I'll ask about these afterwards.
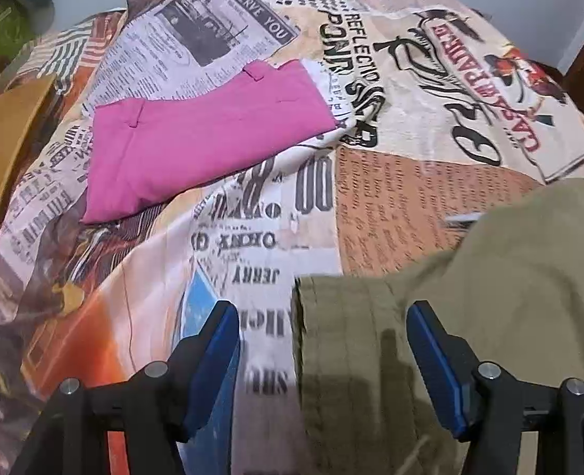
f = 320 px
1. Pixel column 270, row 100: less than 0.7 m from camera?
yes
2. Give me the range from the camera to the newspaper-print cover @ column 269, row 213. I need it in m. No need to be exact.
0.24
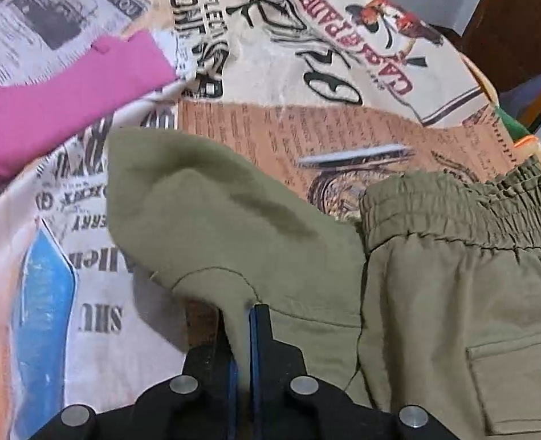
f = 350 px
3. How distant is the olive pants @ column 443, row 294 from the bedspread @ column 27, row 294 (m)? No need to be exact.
0.23
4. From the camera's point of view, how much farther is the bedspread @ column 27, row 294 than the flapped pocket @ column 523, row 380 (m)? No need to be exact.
0.04
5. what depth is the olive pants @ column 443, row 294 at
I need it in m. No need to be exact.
0.16
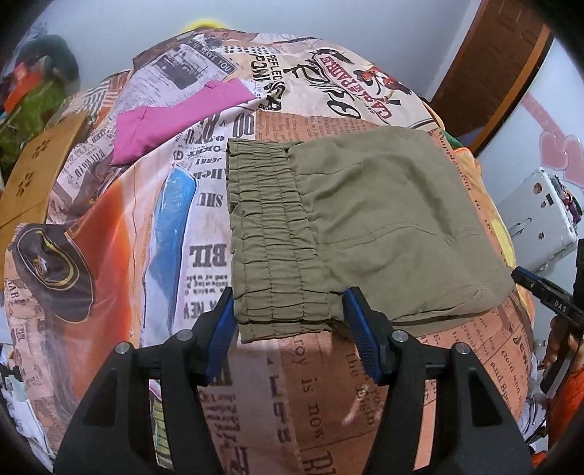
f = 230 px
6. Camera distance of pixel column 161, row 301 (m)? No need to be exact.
0.14
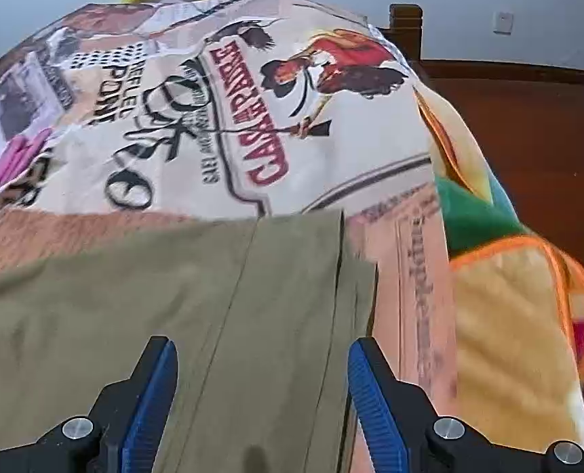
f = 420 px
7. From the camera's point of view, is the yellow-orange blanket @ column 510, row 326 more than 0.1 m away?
yes
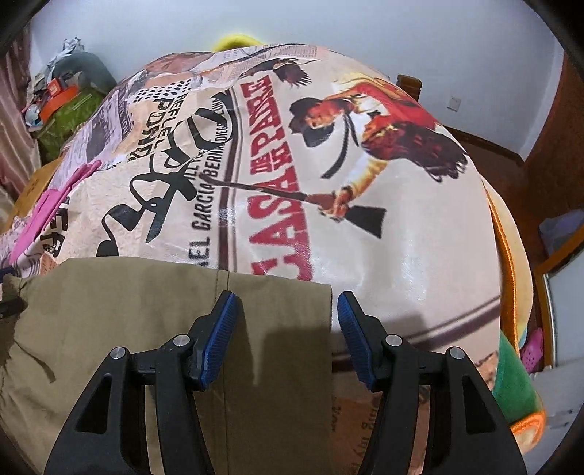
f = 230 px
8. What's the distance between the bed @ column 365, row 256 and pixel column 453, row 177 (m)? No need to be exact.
0.09
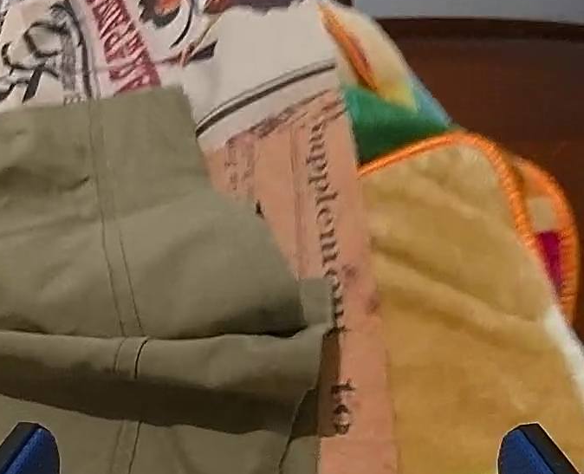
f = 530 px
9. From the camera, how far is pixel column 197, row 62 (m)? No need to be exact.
0.39
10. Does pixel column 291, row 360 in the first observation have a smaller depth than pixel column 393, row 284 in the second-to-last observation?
no
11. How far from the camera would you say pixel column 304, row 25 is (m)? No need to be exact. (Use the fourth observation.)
0.48
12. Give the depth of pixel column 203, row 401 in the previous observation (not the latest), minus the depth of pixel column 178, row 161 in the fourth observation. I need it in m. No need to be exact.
-0.27
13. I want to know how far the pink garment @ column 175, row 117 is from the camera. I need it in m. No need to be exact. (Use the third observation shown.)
0.29
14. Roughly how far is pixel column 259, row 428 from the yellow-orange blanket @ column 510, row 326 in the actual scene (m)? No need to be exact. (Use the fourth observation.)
0.16
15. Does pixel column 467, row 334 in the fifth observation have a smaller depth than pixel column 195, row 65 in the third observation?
yes
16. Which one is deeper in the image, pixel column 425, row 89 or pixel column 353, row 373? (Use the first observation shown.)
pixel column 425, row 89
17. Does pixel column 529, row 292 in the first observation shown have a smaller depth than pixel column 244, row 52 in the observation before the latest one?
yes
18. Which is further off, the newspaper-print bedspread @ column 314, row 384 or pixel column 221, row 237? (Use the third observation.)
pixel column 221, row 237
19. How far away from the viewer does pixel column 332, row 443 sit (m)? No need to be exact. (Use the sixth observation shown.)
0.19
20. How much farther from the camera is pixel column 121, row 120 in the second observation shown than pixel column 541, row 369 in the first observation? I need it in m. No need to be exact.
0.10
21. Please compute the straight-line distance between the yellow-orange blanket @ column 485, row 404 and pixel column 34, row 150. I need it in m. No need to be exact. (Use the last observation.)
0.27
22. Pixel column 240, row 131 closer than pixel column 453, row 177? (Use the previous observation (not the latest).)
no
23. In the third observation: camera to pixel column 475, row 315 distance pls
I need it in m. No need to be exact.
0.14
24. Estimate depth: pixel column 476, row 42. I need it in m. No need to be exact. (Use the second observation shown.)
1.77
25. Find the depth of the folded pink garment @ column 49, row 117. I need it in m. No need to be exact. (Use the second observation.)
0.26
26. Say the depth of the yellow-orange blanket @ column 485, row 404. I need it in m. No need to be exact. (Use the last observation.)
0.20
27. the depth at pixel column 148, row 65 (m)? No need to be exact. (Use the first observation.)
0.36
